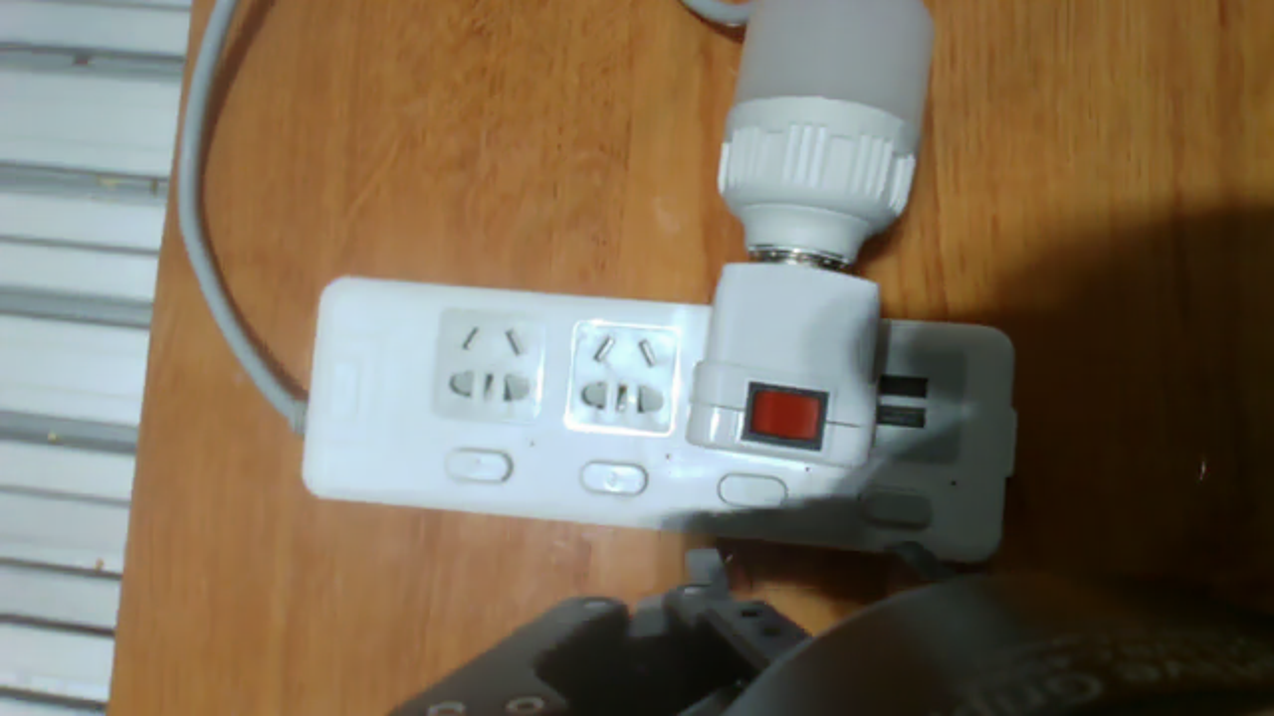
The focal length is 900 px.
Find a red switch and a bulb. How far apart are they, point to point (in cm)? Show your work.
Red switch: pixel (789, 410), depth ≈ 20.7 cm
Bulb: pixel (825, 120), depth ≈ 20.9 cm
Gap across the image ≈ 6.8 cm
Depth gap = 20.9 - 20.7 = 0.2 cm
Straight-line distance = √(gap across the image² + depth gap²) = √(6.8² + 0.2²) = 6.8 cm
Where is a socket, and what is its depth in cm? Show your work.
Location: (488, 364)
Edge pixels: (436, 361), (543, 370)
Size in the image = √((543 - 436)² + (370 - 361)²) = 107 px
True size ≈ 3.4 cm
Depth = focal length · true size / size in the image = 900 · 3.4 / 107 = 28.6 cm
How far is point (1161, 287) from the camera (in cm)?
29.3
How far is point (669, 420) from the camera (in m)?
0.27
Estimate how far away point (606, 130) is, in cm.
31.2
